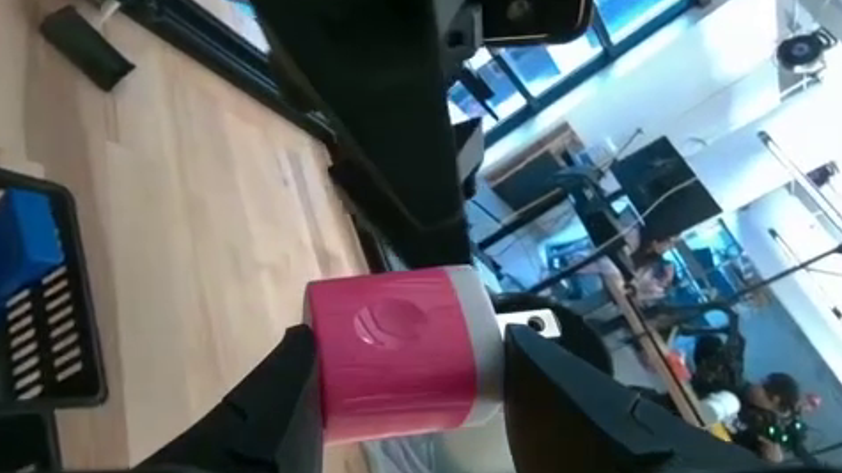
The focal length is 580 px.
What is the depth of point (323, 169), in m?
0.679
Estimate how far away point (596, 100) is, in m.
4.073
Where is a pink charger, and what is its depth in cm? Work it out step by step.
Location: (405, 323)
Endpoints: (396, 272), (417, 432)
Size in the image = √((417 - 396)² + (432 - 272)²) = 161 px
Actual size ≈ 2.9 cm
Depth = focal length × actual size / size in the image = 580 × 2.9 / 161 = 10.4 cm
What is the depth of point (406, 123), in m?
0.128
